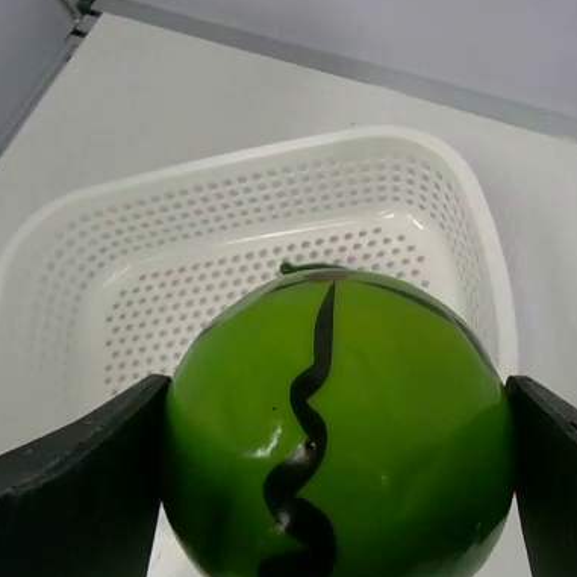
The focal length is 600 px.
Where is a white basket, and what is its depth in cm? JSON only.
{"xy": [106, 285], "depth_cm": 50.2}
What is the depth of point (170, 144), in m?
0.556
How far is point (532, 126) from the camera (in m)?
0.503
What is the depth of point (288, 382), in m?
0.105
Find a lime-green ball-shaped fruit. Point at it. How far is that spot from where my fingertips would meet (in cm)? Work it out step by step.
Where the fingertips would meet: at (342, 390), depth ≈ 14.9 cm
Lime-green ball-shaped fruit: at (338, 467), depth ≈ 9.9 cm
Ahead = object depth - fingertip depth = 9.9 - 14.9 = -5.0 cm
Right of the fingertips ≈ 0.1 cm
Down from the fingertips ≈ 0.6 cm
Distance = sqrt(ahead^2 + right^2 + down^2) = sqrt((-5.0)^2 + 0.1^2 + 0.6^2) = 5.0 cm
